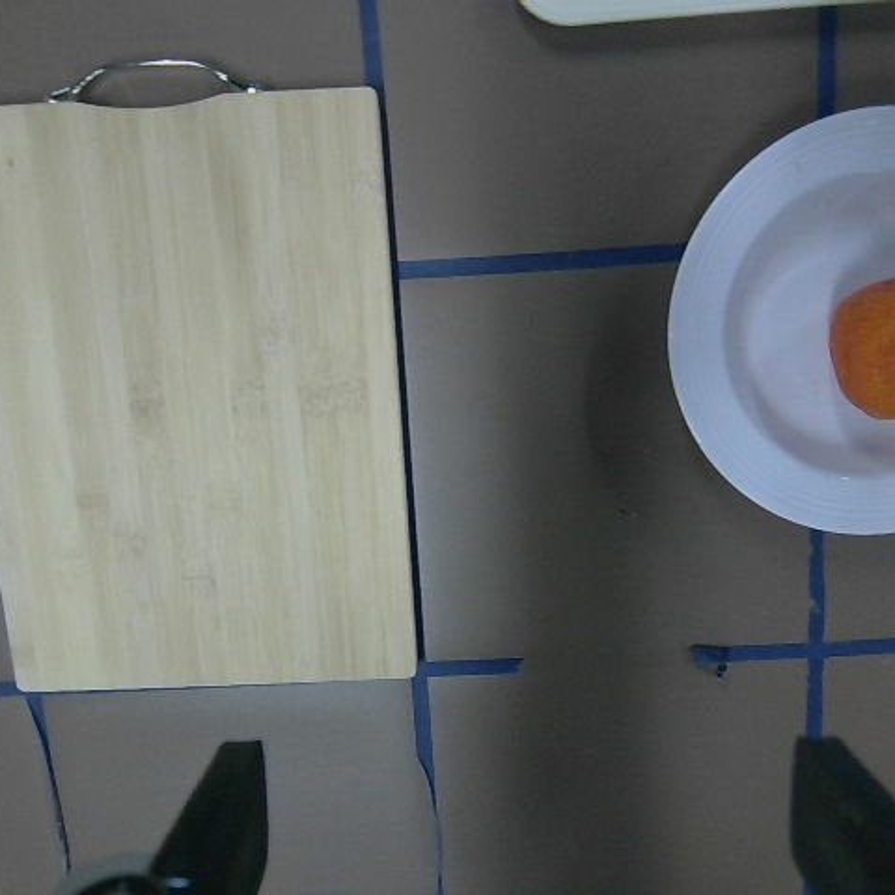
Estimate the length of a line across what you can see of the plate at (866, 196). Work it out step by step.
Physical size ≈ 22.0 cm
Opposite edges: (856, 110), (856, 532)
Size in pixels = 532 - 110 = 422 px
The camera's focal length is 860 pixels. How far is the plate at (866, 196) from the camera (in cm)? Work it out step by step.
Distance from the camera = focal length × physical size / size in pixels = 860 × 22.0 / 422 = 44.8 cm
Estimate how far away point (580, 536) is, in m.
0.508
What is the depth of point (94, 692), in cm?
53.1
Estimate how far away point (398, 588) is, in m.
0.507
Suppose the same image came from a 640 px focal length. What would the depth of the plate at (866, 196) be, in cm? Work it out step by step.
Distance from the camera = focal length × physical size / size in pixels = 640 × 22.0 / 422 = 33.4 cm
